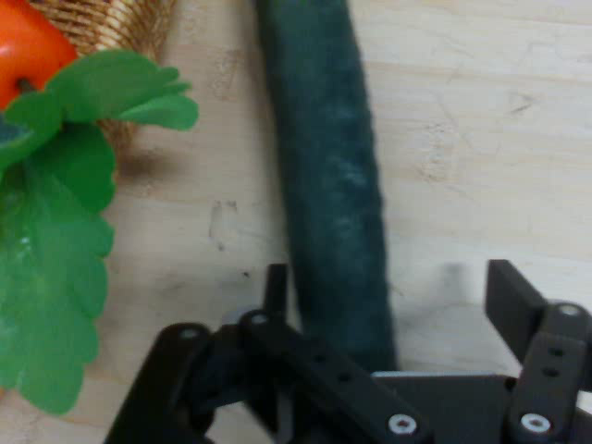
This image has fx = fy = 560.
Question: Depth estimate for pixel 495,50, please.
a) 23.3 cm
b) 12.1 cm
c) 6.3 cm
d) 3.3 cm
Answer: a)

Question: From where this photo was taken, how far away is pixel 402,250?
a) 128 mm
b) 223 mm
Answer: b)

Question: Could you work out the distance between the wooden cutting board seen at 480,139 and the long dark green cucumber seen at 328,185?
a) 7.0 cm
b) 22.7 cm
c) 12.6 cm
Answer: a)

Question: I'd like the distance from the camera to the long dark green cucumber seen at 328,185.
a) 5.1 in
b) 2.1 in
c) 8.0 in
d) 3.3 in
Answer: c)

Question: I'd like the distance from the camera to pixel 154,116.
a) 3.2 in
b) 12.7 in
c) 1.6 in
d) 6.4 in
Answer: d)

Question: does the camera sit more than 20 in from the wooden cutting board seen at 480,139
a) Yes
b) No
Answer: b)

